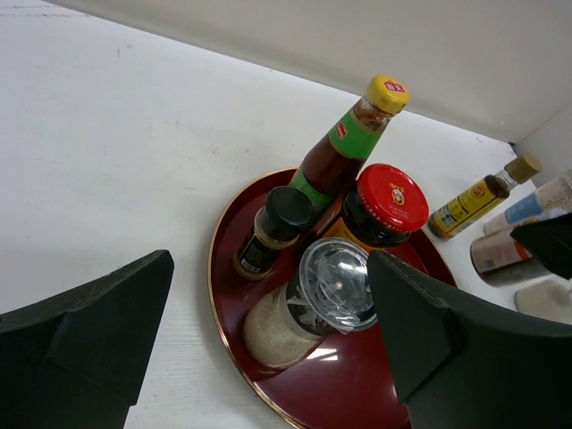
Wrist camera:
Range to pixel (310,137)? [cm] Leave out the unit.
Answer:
50.8
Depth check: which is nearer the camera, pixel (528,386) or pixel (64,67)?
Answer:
pixel (528,386)
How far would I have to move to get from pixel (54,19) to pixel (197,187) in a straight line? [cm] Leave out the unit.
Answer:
30.0
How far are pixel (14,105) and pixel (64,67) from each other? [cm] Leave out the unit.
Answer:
8.2
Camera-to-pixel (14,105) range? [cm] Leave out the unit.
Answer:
35.3
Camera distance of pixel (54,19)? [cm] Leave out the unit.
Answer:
44.0
